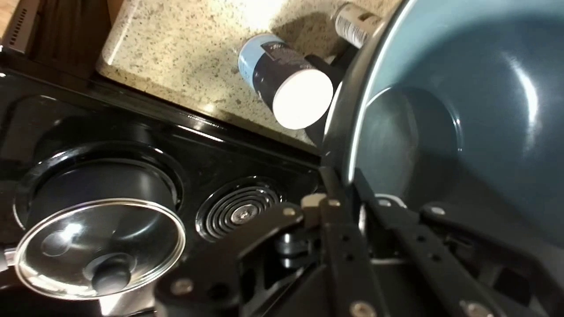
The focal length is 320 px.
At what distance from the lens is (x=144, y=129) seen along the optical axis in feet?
1.450

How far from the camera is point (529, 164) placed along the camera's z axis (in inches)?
9.24

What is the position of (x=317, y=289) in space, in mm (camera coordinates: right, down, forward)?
(9, 35, 87)

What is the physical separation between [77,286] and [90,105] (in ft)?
0.797

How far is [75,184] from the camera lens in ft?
1.294

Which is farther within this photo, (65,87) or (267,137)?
(267,137)

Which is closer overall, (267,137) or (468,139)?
(468,139)

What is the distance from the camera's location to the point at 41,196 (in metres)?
0.404

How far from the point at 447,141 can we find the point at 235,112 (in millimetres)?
375

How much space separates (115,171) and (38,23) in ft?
0.772

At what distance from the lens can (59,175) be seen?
1.356 ft

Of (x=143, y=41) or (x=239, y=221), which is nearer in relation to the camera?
(x=143, y=41)

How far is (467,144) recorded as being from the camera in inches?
9.73

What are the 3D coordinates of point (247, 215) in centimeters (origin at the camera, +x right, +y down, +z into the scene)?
(-7.2, 11.0, 63.4)

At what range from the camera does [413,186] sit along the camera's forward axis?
244mm

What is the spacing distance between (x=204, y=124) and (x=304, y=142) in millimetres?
233

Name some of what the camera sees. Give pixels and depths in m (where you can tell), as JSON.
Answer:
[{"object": "teal bowl", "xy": [489, 105]}, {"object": "bottle", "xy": [354, 26], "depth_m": 0.481}, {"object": "white-lidded canister", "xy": [284, 79], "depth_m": 0.397}, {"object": "glass-lidded pot", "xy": [103, 224]}, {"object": "stove", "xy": [207, 154], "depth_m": 0.514}, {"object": "speckled bench", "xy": [185, 62], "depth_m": 0.464}]

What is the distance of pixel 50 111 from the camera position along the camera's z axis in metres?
0.377
